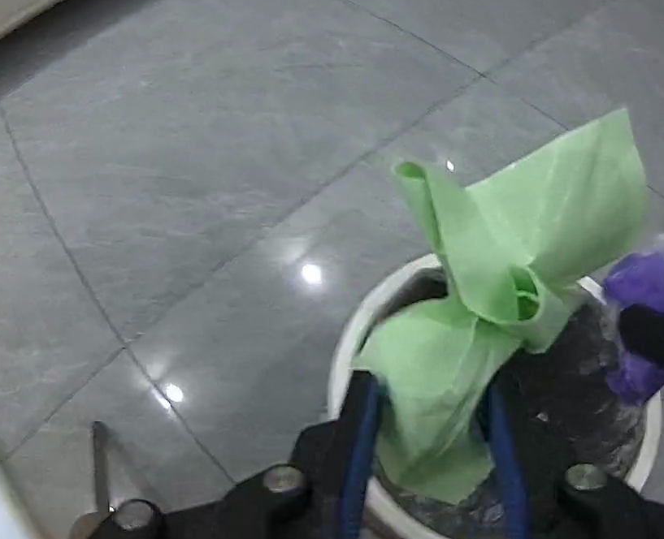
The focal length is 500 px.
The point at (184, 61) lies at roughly 95.8 centimeters from the camera.
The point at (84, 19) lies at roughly 109.2 centimeters from the camera.
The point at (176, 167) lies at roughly 80.6 centimeters from the camera.
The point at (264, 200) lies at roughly 76.0 centimeters from the camera.
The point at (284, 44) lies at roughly 97.2 centimeters from the camera.
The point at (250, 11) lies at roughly 104.7 centimeters from the camera.
